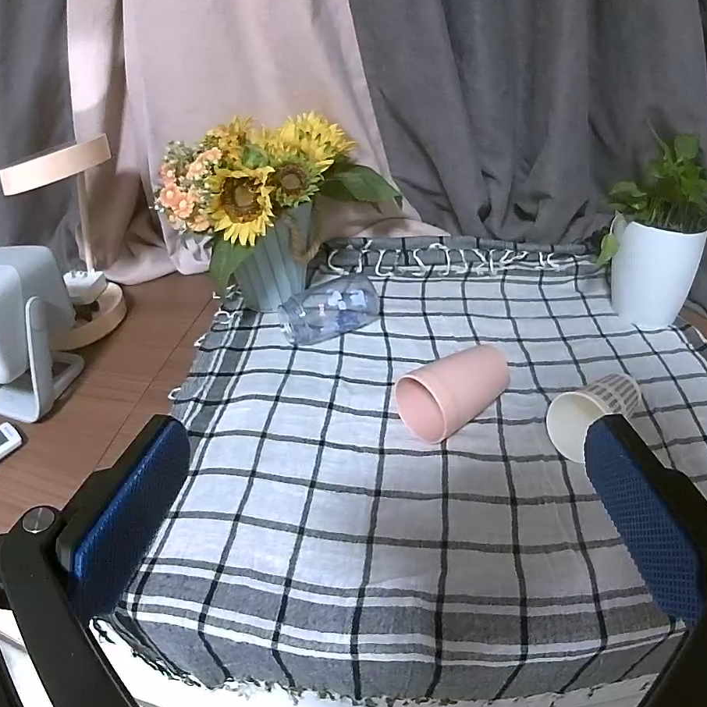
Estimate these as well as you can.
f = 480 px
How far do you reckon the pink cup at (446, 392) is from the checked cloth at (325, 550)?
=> 18.0 cm
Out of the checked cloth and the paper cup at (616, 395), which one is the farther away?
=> The paper cup
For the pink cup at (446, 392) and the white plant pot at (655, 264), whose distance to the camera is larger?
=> The white plant pot
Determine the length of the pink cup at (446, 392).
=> 12.2 cm
